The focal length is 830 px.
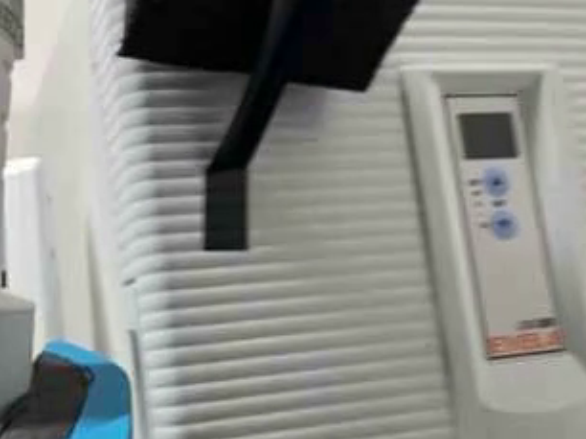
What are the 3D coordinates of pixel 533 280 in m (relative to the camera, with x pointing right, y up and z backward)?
(0.102, -0.027, -0.369)

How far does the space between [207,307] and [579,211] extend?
0.565 ft

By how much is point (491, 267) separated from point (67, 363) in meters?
0.27

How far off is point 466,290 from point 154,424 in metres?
0.14

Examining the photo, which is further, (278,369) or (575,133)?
(575,133)

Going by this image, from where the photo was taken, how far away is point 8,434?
9.6cm

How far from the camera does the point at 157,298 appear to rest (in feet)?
1.06

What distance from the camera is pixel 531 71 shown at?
15.73 inches

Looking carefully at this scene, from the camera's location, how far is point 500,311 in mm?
359

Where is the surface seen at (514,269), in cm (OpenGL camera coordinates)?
(9.3, -2.2, -36.7)

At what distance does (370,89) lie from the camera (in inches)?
14.36

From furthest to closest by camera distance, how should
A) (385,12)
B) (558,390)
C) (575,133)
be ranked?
(575,133), (558,390), (385,12)

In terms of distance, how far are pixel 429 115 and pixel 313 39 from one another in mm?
73

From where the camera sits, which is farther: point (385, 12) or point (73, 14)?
point (73, 14)

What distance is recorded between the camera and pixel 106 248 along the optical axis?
381 mm

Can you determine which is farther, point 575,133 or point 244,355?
point 575,133

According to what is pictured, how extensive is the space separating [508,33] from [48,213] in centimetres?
23.0

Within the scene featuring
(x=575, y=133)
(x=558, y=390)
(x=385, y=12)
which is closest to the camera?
(x=385, y=12)

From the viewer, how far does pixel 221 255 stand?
0.33 meters

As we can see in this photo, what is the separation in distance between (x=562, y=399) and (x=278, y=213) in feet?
0.47

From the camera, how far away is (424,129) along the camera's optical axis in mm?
364

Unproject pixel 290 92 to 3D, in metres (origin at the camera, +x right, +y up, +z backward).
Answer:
(-0.002, 0.052, -0.354)

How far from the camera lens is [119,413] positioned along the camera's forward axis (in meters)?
0.11
